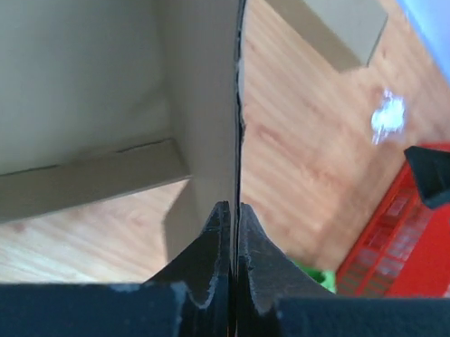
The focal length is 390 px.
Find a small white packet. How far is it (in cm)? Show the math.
Location: (388, 117)
Edges: (388, 90), (388, 138)
Size in the image = 138 - 90 = 48 px
Real size ~ 8.7 cm
Distance = focal length * real size / size in the image = 390 * 8.7 / 48 = 70.7 cm
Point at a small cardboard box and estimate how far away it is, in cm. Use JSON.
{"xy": [58, 46], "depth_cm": 29.9}
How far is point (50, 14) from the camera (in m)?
0.283
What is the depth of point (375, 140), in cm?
70.2
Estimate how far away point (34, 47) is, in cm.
29.5
